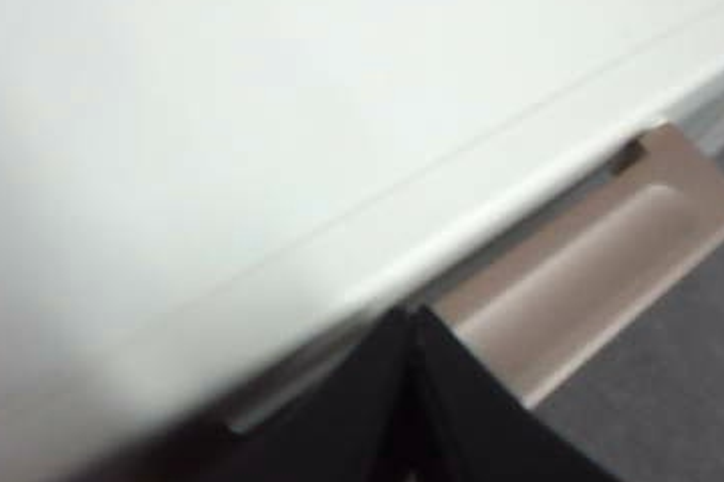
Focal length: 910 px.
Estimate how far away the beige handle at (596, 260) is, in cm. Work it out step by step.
True size ≈ 2.2 cm
Endpoints: (557, 215), (640, 311)
Apparent size = sqrt((640 - 557)^2 + (311 - 215)^2) = 127 px
Distance = focal length * true size / apparent size = 910 * 2.2 / 127 = 15.8 cm
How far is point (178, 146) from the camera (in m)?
0.140
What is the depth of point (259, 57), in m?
0.153
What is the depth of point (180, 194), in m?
0.135
